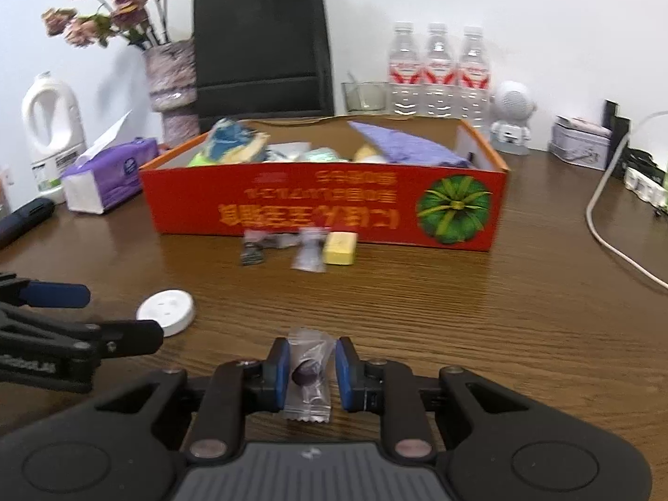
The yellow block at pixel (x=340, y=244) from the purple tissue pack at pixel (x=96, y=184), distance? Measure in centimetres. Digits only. 34
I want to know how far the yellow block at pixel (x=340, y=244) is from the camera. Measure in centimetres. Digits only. 27
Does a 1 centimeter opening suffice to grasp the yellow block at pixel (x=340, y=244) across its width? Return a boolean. False
